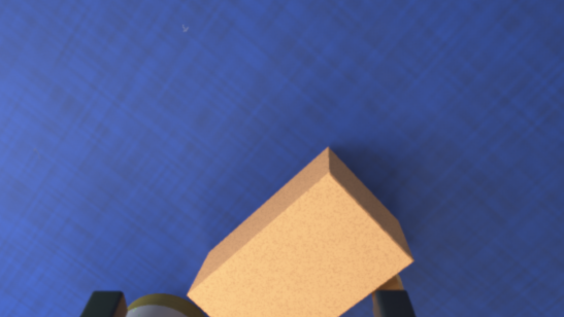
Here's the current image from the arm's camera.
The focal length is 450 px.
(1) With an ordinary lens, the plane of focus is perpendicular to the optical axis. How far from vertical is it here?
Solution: 74°
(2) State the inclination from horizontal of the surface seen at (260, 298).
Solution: 0°
